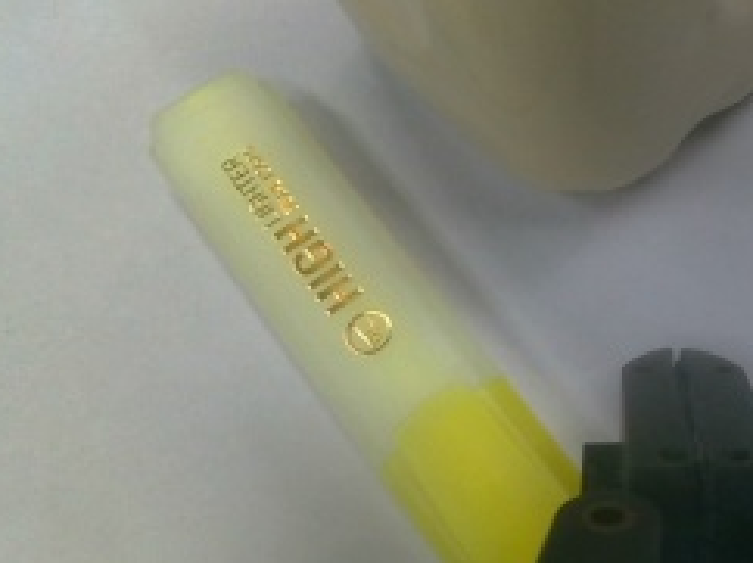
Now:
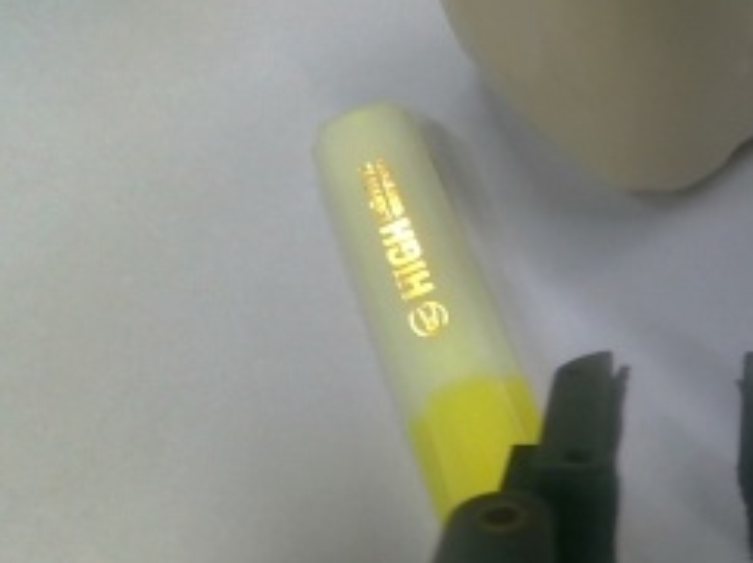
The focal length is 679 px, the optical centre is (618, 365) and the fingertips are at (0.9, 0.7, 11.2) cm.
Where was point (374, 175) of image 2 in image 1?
[247, 167]
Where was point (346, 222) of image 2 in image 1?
[220, 227]
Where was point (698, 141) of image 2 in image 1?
[642, 130]
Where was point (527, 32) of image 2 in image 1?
out of view
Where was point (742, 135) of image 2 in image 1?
[694, 118]
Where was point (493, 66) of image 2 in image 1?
[377, 32]
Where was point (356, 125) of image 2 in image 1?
[207, 108]
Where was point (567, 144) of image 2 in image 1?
[480, 130]
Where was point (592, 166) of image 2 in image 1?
[513, 158]
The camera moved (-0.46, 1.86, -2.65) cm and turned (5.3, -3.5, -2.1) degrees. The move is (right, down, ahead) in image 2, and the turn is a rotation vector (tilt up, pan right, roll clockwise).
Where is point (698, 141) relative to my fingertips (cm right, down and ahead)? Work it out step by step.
Match in image 1: (642, 130)
Lens distortion: small
Without the rotation = (642, 130) rotated by (-5.3, 3.5, 2.1) degrees = (690, 199)
Shift in y = 199 - 141 = 58 px
Pixels from centre = 199 - 365 = -166 px
Depth = (focal length × move down - pixels from centre × move ahead) / shift = (679 × 1.86 - (-166) × (-2.65)) / 58 = (1262.94 - 439.9) / 58 = 823.04 / 58 = 14.2 cm
Right of the camera = (x - centre x) × depth / focal length = (698 - 618) × 14.2 / 679 = 1.7 cm
Down from the camera = (y - centre y) × depth / focal length = (141 - 365) × 14.2 / 679 = -4.7 cm
From the fingertips = (right, down, depth) - fingertips = (1.7, -4.7, 14.2) - (0.9, 0.7, 11.2) = (0.8, -5.4, 3.0) cm
If I closed now, would that point be between the fingertips? no
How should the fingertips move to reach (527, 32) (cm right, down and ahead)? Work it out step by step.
Match in image 1: out of view, so can't triangulate
Estimated depth ≈ 12.7 cm
Right of the camera = (x - centre x) × depth / focal length = (527 - 618) × 12.7 / 679 = -1.7 cm
Down from the camera = (y - centre y) × depth / focal length = (32 - 365) × 12.7 / 679 = -6.2 cm
From the fingertips = (right, down, depth) - fingertips = (-1.7, -6.2, 12.7) - (0.9, 0.7, 11.2) = (-2.6, -6.9, 1.5) cm
If I closed now, would that point be between the fingertips? no
